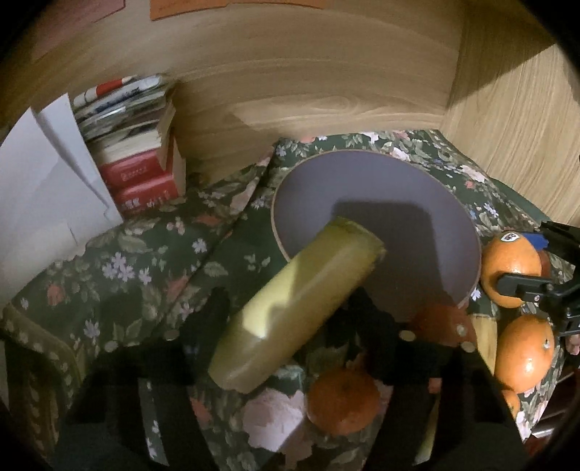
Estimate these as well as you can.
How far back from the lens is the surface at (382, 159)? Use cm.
The surface at (382, 159) sits about 23.1cm away.
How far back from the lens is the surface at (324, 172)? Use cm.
The surface at (324, 172) sits about 21.7cm away.
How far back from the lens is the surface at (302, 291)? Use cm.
The surface at (302, 291) sits about 9.8cm away.
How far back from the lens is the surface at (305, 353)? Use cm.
The surface at (305, 353) sits about 12.3cm away.
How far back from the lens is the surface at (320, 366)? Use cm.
The surface at (320, 366) sits about 11.7cm away.
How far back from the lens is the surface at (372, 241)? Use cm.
The surface at (372, 241) sits about 10.3cm away.
